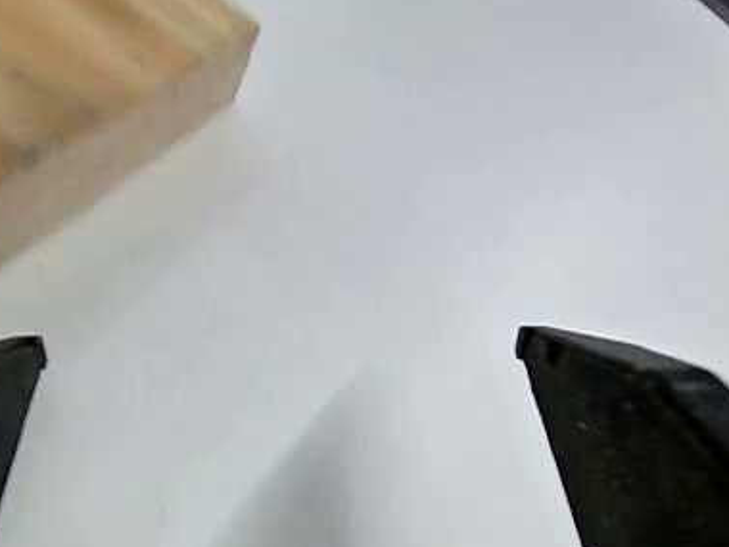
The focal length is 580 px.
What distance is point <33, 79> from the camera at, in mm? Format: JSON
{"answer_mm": 120}

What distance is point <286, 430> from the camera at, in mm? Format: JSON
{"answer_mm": 126}

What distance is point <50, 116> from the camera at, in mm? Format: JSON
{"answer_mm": 117}

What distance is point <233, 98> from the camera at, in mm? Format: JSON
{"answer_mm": 174}

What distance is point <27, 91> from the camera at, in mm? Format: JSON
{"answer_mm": 117}

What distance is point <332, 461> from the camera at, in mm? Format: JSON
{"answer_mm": 127}

